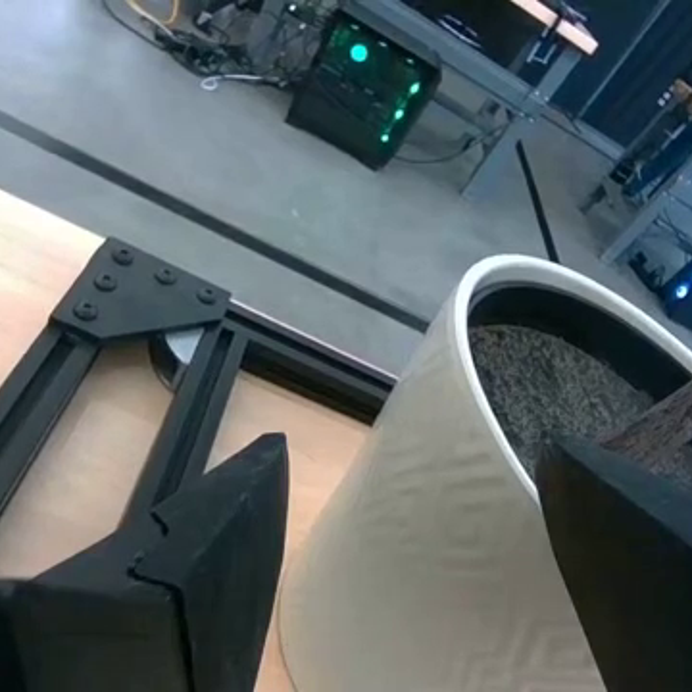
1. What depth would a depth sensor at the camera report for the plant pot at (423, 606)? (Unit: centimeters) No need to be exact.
15
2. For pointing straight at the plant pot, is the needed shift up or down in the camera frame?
down
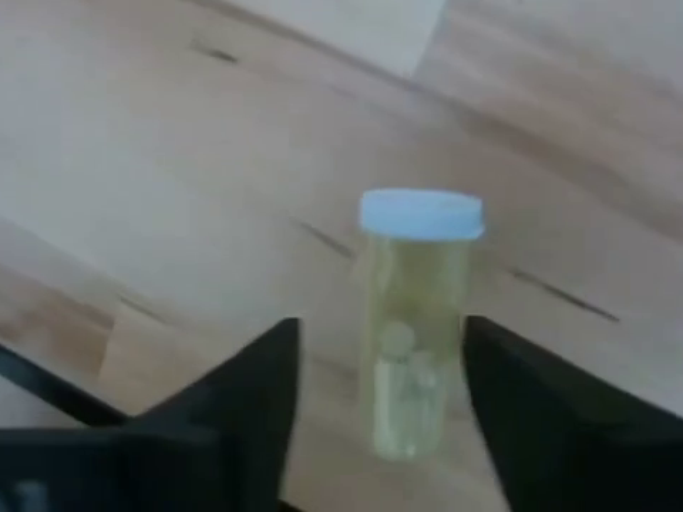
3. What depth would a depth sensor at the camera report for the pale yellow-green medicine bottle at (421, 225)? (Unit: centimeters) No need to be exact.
10
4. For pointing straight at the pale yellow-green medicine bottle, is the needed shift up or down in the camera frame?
up
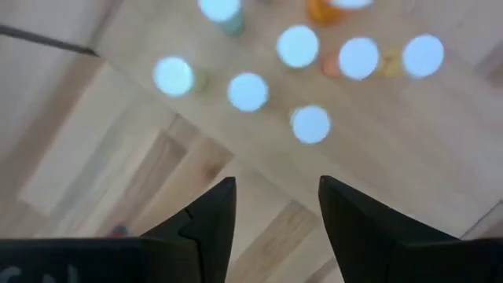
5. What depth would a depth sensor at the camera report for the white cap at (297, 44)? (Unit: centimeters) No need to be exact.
17
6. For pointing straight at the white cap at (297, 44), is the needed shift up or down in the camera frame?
up
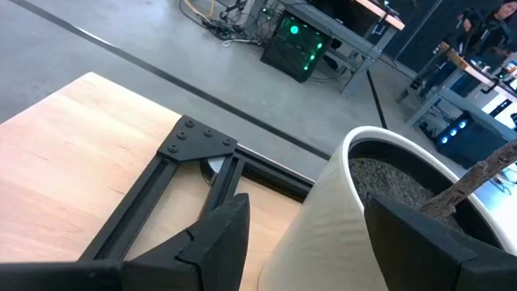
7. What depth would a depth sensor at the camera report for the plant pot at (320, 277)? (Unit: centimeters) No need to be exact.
15
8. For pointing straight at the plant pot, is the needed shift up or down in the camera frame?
down
